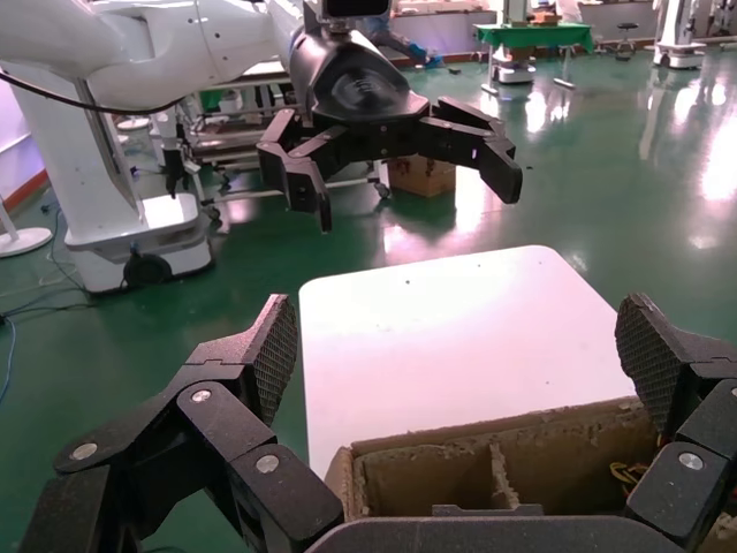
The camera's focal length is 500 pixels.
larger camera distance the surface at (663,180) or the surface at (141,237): the surface at (663,180)
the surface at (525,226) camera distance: 9 ft
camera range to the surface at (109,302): 8 ft
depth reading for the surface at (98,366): 7 ft
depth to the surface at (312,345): 3 ft
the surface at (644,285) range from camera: 7 ft
